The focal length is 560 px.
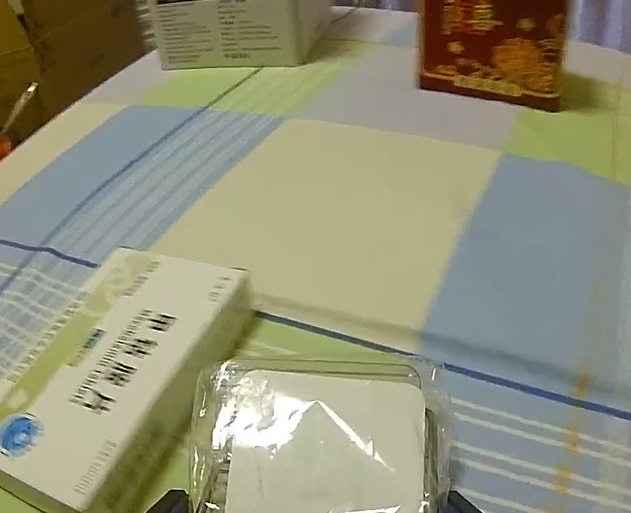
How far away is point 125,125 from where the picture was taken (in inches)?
15.60

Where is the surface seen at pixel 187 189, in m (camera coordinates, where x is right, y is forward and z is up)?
(-0.073, 0.317, 0.040)

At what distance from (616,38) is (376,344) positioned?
1321 millimetres

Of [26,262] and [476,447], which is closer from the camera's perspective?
[476,447]

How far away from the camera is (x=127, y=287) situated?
224 mm

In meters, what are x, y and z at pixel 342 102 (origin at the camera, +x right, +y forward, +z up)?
(0.019, 0.388, 0.110)

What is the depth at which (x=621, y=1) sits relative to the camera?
1095mm

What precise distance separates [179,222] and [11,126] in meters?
0.875

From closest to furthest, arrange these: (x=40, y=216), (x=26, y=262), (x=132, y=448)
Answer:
(x=132, y=448), (x=26, y=262), (x=40, y=216)

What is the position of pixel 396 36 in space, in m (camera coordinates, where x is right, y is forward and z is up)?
(0.074, 0.498, 0.211)

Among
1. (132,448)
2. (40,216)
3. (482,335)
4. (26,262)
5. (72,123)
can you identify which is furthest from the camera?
(72,123)

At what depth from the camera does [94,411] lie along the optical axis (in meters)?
0.173

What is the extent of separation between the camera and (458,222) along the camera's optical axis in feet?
0.894

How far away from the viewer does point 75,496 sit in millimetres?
148

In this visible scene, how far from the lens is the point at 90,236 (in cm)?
29.2

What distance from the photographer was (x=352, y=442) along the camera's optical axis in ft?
0.420

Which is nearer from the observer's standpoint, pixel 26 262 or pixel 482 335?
pixel 482 335

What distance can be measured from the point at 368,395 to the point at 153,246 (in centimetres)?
17.7

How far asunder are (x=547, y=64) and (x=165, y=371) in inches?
12.54

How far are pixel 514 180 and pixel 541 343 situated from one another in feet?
0.393

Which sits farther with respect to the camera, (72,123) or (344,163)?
(72,123)

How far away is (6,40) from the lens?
0.895 m

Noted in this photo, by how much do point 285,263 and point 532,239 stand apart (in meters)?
0.120
